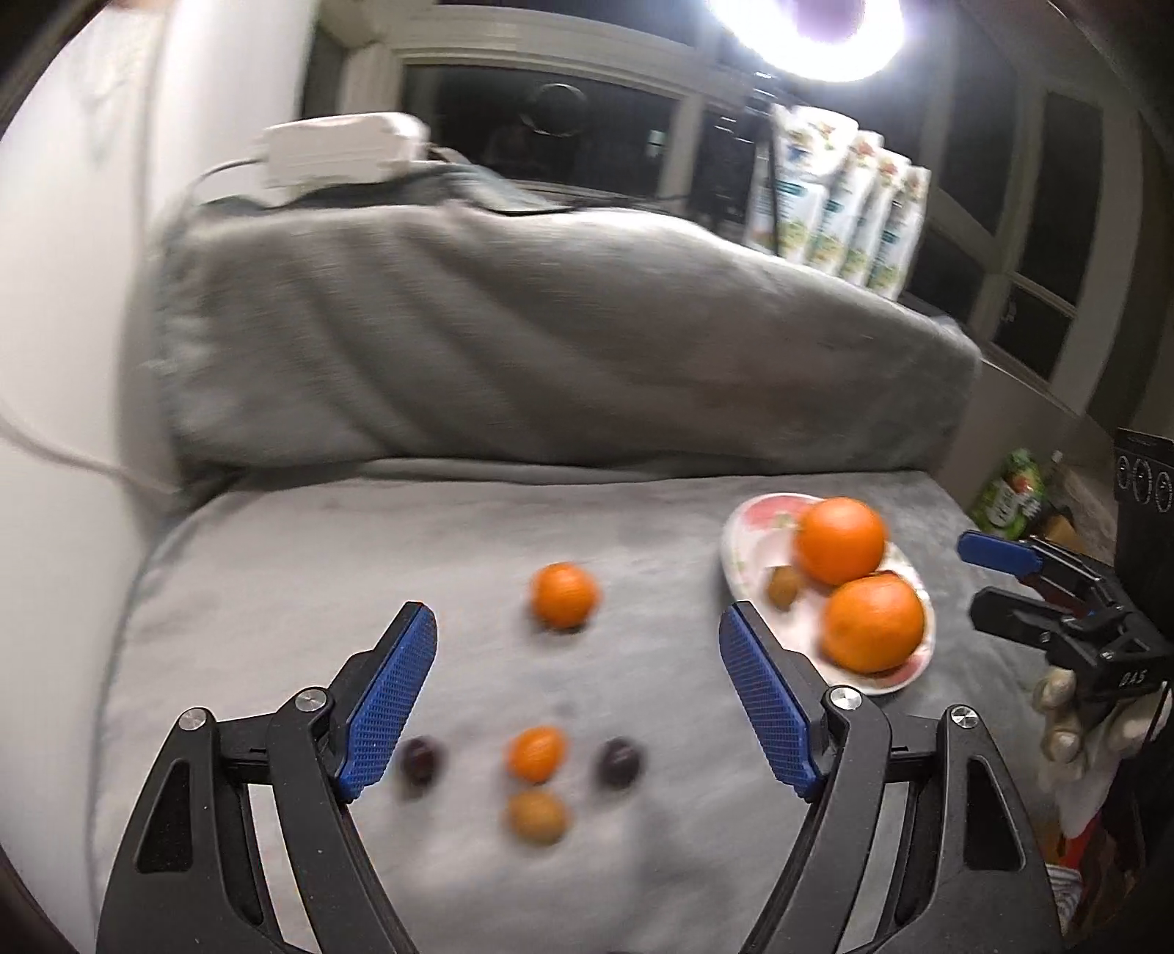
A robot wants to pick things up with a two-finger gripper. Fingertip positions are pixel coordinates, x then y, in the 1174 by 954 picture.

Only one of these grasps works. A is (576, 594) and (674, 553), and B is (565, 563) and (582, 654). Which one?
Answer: B

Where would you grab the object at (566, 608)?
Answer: [[513, 594], [610, 616]]

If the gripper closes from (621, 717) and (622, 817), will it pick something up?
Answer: Yes

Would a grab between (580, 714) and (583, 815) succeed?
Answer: No

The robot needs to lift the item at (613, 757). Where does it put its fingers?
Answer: [[582, 738], [650, 791]]

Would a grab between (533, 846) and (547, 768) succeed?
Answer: No

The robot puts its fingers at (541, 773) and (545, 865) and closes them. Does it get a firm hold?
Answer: No

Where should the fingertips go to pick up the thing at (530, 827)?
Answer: [[489, 792], [585, 842]]

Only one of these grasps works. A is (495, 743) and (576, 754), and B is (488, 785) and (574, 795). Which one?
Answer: A

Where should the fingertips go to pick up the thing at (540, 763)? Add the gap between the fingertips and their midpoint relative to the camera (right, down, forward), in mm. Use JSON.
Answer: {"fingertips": [[492, 757], [576, 755]], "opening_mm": 40, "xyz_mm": [-20, 126, 182]}

